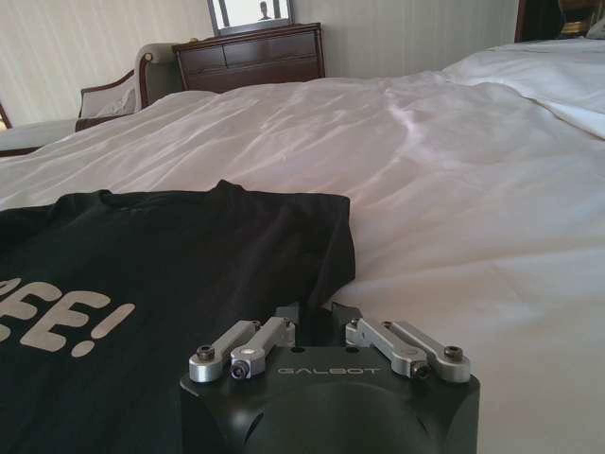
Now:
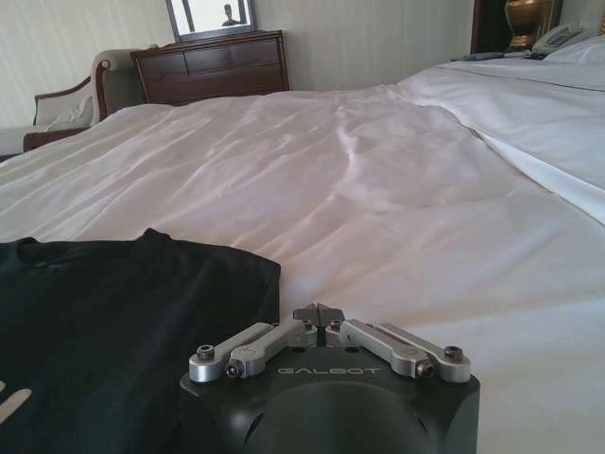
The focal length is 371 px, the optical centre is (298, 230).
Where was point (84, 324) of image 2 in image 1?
[175, 254]
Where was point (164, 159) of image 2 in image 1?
[220, 131]
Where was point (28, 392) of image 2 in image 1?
[132, 306]
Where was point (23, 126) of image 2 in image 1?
[69, 118]
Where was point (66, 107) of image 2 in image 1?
[110, 99]
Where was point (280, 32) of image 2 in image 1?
[318, 24]
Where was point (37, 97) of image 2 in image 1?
[83, 91]
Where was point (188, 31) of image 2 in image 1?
[225, 26]
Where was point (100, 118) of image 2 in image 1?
[143, 107]
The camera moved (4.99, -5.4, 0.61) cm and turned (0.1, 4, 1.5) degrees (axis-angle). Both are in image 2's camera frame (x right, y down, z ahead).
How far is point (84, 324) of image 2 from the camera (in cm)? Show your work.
Match in image 1: (175, 254)
Lens distortion: small
Corrected for the turn = (175, 254) rotated by (-0.1, -4, -1.5) degrees = (146, 259)
Shift in y = 259 - 324 = -65 px
Pixels from centre = 259 - 230 = 29 px
Depth = (focal length * move down - pixels from centre * move ahead) / shift = (371 * (-5.4) - 29 * 0.61) / (-65) = (-2003.4 - 17.69) / (-65) = -2021.09 / (-65) = 31.1 cm
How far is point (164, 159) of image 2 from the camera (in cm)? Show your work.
Match in image 1: (220, 131)
Lens distortion: small
Corrected for the turn = (220, 131) rotated by (-0.1, -4, -1.5) degrees = (190, 132)
Shift in y = 132 - 159 = -27 px
Pixels from centre = 132 - 230 = -98 px
Depth = (focal length * move down - pixels from centre * move ahead) / shift = (371 * (-5.4) - (-98) * 0.61) / (-27) = (-2003.4 - (-59.78)) / (-27) = -1943.62 / (-27) = 72.0 cm
